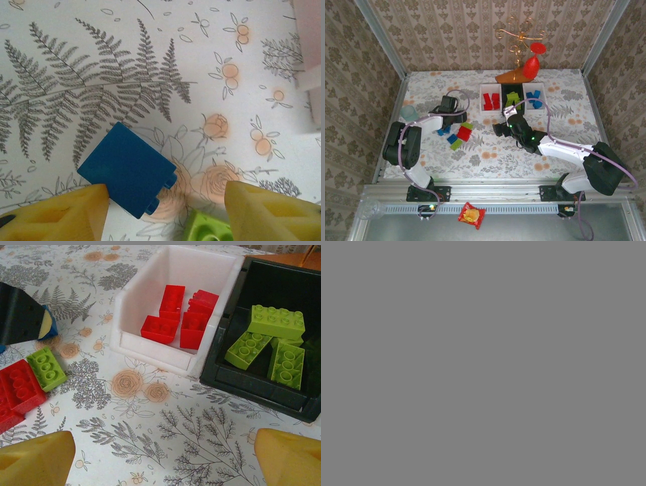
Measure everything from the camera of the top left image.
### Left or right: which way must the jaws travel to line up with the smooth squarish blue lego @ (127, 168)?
From what I can see, left.

